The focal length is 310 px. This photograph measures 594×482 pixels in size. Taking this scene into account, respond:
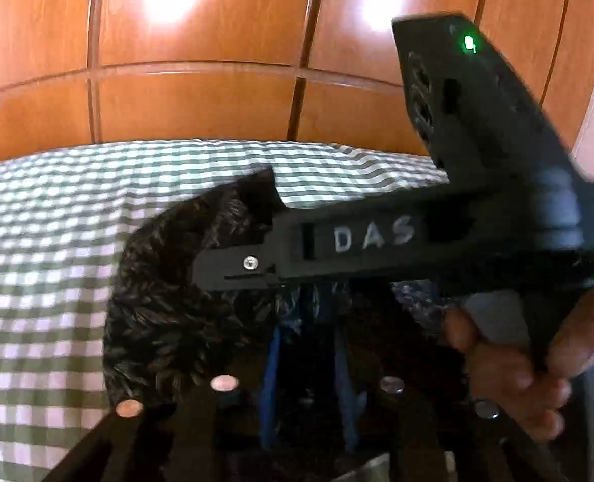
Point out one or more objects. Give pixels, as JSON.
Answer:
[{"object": "green-and-white checked bedspread", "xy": [0, 295]}, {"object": "pants", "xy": [163, 315]}]

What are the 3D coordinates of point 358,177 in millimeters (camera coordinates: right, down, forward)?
(97, -102, 490)

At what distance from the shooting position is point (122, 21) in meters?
0.357

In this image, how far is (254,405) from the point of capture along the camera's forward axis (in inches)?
2.94

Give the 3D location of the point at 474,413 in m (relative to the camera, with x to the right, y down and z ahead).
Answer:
(0.045, 0.044, 0.062)

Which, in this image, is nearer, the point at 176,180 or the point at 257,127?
the point at 176,180

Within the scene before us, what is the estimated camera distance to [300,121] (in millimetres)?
585

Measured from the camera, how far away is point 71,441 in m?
0.129

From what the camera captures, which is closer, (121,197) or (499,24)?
(121,197)

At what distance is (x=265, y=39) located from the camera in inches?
17.92

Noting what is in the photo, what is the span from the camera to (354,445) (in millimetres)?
65

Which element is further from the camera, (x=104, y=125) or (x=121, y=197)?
(x=104, y=125)

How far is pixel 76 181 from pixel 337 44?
0.488 meters

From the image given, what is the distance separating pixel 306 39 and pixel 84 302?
0.518 meters

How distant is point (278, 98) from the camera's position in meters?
0.544

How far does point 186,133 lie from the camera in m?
0.534

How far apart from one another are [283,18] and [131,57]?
0.264 m

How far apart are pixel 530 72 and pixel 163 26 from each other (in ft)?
3.024
